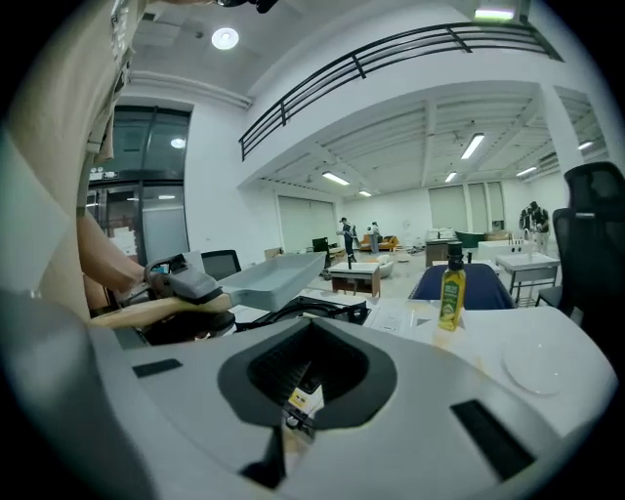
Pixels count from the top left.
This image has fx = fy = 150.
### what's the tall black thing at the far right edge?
A black office chair

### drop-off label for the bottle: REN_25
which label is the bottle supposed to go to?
The bottle should go to REN_25.

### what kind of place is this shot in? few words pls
Large white indoor workspace with a mezzanine

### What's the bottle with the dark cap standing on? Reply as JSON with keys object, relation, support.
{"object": "bottle", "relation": "on", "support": "white table"}

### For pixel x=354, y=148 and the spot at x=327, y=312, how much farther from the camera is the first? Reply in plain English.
My estimate is 2.3 m.

